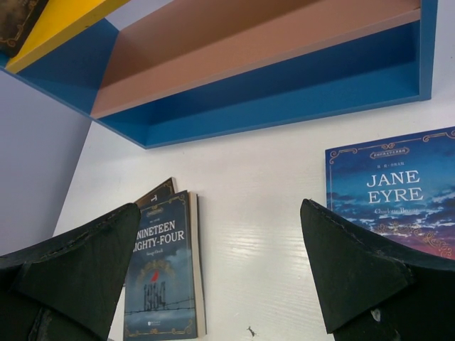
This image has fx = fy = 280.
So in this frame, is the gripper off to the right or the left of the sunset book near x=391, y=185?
Left
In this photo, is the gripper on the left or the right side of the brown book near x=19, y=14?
Right
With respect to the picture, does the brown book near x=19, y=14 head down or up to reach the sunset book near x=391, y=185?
Down
